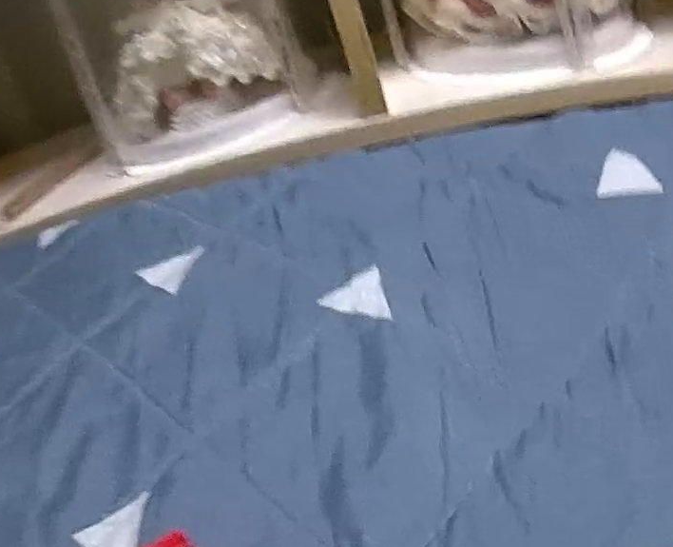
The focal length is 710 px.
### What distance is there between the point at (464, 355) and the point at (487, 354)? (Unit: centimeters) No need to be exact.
About 1 centimeter apart.

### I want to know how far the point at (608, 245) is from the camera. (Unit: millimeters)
Looks like 320 millimeters.

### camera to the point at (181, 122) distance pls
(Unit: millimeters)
Approximately 496 millimeters.

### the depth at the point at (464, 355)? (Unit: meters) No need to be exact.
0.29 meters, roughly.

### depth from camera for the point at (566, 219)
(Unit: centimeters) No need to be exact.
About 34 centimeters.

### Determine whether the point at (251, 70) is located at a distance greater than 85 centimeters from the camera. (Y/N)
N

